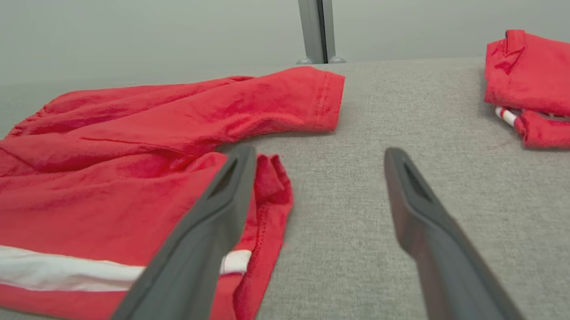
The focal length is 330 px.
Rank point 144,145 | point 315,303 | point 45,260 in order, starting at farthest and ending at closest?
point 144,145 → point 45,260 → point 315,303

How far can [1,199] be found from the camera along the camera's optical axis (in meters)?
0.227

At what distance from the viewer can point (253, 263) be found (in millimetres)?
185

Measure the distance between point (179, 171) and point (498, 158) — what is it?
0.226 meters

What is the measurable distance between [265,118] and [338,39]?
1.526 ft

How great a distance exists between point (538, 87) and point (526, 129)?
0.151 ft

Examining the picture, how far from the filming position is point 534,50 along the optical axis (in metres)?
0.278

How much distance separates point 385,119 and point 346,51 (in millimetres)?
440

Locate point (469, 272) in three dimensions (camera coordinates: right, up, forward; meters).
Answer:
(0.038, -0.023, 0.065)

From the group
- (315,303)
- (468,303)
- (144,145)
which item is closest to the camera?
(468,303)

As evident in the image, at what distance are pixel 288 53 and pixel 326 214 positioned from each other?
1.835ft

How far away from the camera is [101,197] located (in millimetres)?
218

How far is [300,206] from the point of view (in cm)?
21.3

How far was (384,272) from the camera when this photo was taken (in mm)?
171

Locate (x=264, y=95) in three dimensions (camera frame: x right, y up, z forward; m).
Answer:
(-0.016, 0.053, 0.267)

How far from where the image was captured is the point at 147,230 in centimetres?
20.7

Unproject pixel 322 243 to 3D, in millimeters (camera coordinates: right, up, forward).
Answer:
(22, -48, 190)

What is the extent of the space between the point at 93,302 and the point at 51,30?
33.32 inches

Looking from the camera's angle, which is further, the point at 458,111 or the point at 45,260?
the point at 458,111

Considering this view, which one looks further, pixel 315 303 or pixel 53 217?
pixel 53 217

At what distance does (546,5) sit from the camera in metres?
0.513

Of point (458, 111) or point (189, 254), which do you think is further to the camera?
point (458, 111)

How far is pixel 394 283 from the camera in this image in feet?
0.545
